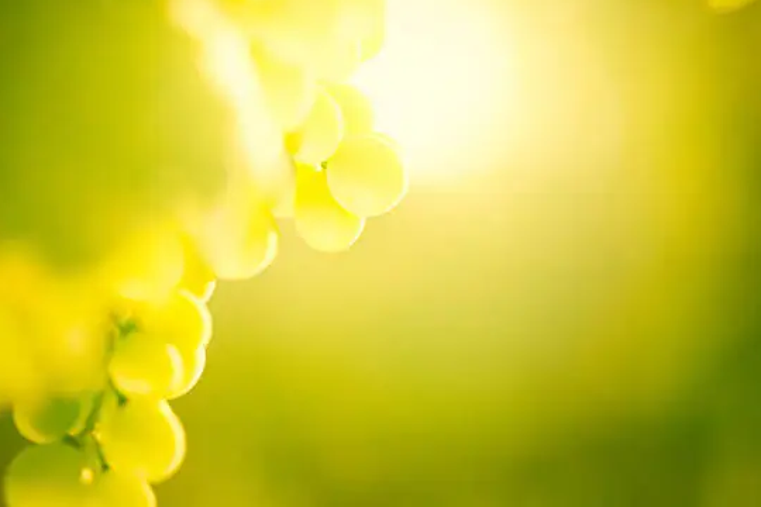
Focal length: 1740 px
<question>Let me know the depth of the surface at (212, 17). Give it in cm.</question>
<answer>30.2</answer>
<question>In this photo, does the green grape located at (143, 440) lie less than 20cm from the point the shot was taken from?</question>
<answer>No.</answer>
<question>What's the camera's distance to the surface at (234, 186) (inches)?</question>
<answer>11.6</answer>
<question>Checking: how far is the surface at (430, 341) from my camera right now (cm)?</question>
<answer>57.2</answer>
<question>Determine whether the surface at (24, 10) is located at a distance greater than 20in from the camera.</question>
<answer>No.</answer>
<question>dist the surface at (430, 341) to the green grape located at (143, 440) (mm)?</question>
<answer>260</answer>
